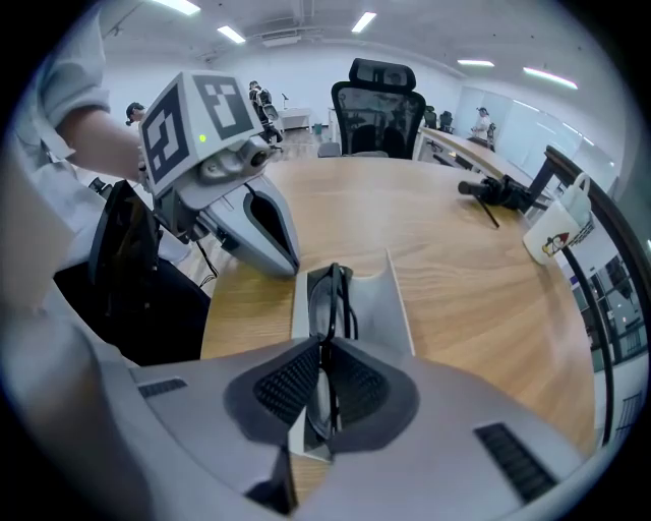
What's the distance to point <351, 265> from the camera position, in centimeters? 18.2 cm from the camera.
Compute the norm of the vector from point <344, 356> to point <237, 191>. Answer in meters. Looks like 0.156 m.
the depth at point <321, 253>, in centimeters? 19.2 cm, roughly.
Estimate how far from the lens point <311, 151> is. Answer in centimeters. The camera is 249.3 cm from point <311, 151>.
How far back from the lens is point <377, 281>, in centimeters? About 16.8 cm.
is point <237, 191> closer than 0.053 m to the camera no
